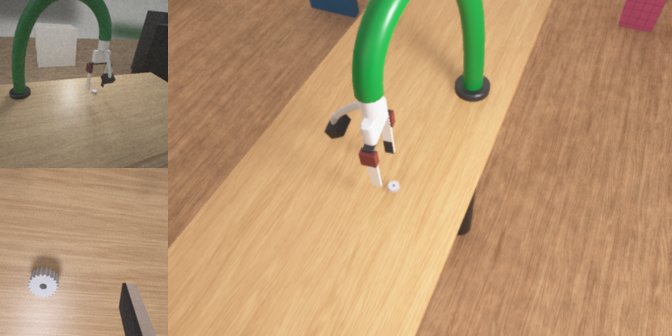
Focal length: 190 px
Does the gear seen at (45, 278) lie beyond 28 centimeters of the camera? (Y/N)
N
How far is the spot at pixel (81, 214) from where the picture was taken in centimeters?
about 13.8 centimeters
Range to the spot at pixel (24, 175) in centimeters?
about 12.3 centimeters
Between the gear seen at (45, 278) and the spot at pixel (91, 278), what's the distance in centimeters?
about 4.1 centimeters
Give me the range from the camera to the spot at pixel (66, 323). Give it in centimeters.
about 19.7 centimeters
